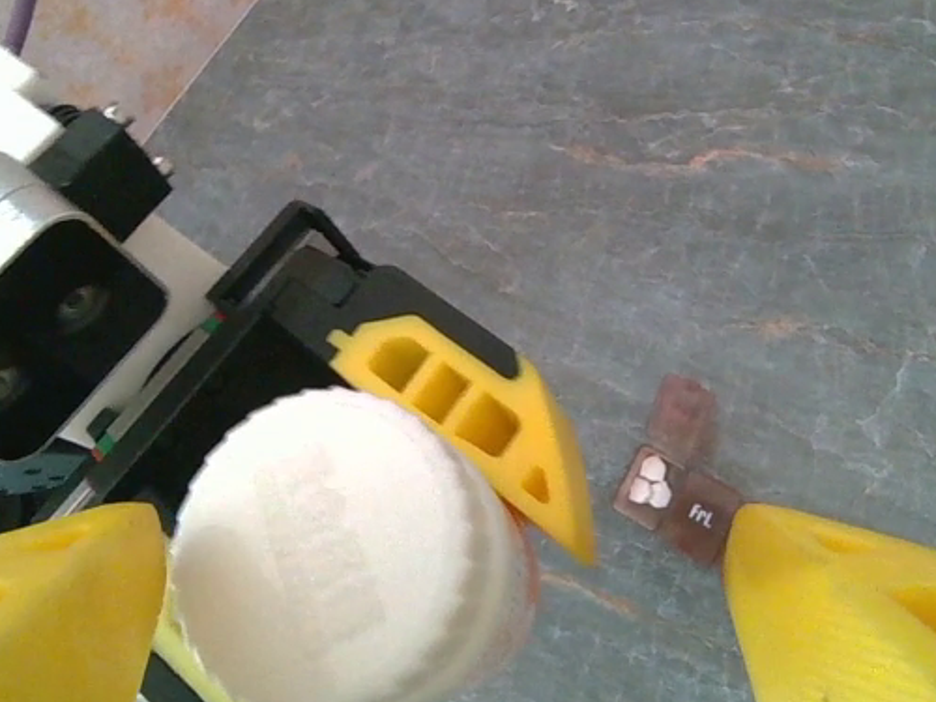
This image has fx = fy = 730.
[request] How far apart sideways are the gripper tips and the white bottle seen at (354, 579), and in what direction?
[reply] left by 1.1 cm
